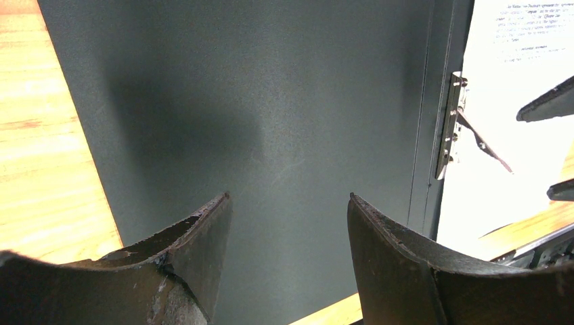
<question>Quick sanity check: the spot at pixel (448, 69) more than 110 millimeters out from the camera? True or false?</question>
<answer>true</answer>
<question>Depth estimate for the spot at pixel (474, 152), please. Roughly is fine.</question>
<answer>about 289 millimeters</answer>
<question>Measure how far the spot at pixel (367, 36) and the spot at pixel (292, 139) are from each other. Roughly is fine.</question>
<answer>about 88 millimeters</answer>
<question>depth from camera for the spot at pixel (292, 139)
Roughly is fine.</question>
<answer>about 204 millimeters</answer>
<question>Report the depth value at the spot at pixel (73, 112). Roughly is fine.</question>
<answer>about 147 millimeters</answer>
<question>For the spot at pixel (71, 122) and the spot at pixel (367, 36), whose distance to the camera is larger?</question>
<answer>the spot at pixel (367, 36)</answer>
